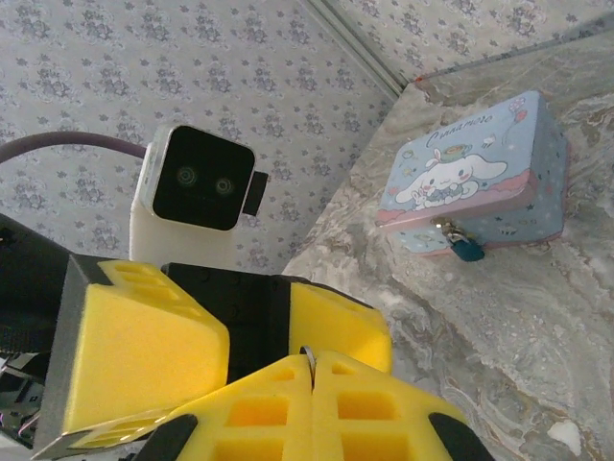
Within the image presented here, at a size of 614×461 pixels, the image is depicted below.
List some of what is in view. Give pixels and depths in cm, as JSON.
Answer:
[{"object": "padlock", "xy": [467, 249], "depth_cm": 38.6}]

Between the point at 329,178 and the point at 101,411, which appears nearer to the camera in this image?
the point at 101,411

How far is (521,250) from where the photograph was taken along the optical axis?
360 mm

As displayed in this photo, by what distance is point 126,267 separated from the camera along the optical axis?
120 mm

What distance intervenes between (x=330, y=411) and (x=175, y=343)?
0.133ft

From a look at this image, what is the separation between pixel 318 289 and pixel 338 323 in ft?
0.091

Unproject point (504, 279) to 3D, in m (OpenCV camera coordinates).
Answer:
(0.188, 0.047, 0.357)

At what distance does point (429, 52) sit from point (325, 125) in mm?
235

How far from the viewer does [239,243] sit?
0.754 m

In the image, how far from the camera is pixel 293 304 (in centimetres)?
16.9

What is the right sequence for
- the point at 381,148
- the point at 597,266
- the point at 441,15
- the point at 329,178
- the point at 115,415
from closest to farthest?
the point at 115,415 < the point at 597,266 < the point at 441,15 < the point at 381,148 < the point at 329,178

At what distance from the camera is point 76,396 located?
8.3cm

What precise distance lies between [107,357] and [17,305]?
134mm

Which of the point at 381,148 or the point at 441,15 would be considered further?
the point at 381,148

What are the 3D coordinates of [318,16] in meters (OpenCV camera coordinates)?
(0.019, -0.416, 0.723)

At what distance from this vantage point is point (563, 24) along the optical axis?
477mm

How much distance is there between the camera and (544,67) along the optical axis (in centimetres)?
47.6

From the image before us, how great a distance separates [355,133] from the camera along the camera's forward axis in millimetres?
808
